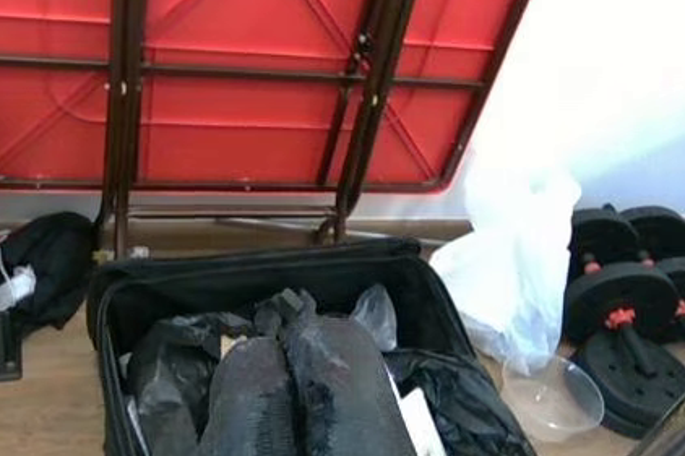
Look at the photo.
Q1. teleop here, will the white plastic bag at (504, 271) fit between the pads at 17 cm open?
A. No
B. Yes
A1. A. No

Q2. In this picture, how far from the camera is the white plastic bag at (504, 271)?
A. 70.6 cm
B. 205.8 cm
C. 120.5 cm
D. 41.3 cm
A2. C. 120.5 cm

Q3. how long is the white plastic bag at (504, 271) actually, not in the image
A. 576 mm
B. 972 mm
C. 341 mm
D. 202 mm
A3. C. 341 mm

